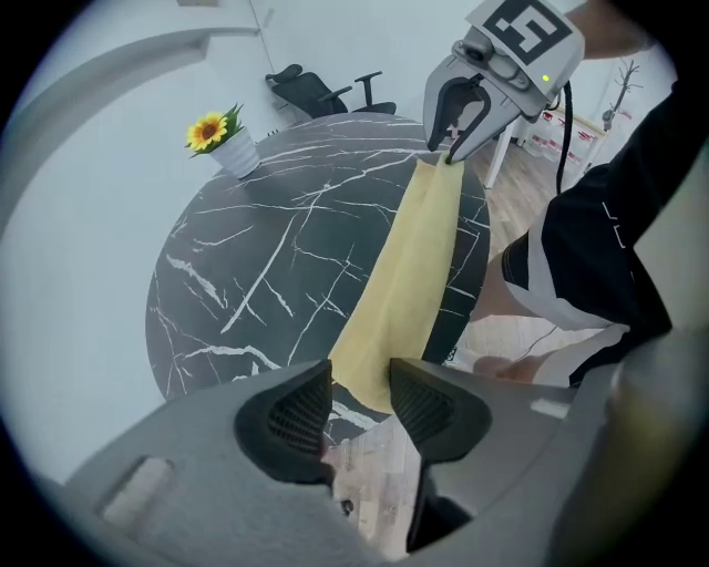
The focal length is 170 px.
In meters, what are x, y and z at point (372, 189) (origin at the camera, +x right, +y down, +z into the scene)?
(0.021, -0.118, 0.203)

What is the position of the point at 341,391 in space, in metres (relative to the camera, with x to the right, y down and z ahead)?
(-0.013, 0.092, 0.121)

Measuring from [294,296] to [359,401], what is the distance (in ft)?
0.377

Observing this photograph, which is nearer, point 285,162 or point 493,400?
point 493,400

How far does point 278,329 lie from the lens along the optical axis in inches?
6.06

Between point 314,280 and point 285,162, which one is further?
point 285,162

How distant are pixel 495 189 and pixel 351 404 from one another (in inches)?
64.24

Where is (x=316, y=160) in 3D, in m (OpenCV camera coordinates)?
(-0.077, -0.225, 0.270)

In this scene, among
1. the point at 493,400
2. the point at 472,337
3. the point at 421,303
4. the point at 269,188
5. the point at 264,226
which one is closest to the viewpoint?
the point at 493,400

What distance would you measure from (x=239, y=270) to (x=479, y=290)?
0.903 feet

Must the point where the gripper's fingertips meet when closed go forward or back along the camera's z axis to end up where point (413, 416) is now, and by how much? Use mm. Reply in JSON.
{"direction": "back", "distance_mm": 41}

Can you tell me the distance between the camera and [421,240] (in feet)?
0.486

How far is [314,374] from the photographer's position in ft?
0.229

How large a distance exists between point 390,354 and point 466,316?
0.243 ft

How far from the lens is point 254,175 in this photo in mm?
312

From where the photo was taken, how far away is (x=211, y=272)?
213 millimetres

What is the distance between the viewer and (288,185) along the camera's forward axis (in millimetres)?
253

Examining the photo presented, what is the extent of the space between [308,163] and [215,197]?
0.282 meters

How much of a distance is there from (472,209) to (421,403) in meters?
0.198

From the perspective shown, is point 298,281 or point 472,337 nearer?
point 298,281

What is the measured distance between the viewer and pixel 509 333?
66.0 centimetres

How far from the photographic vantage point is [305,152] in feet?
0.975

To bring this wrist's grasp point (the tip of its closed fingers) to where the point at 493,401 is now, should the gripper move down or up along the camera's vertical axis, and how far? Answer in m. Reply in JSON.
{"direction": "up", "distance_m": 0.016}

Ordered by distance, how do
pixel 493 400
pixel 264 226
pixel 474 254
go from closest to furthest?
pixel 493 400
pixel 474 254
pixel 264 226

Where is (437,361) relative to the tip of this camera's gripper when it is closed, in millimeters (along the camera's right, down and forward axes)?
(54, 11, 6)

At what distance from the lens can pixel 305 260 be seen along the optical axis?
0.589 ft

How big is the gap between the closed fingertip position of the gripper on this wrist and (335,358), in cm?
4.1
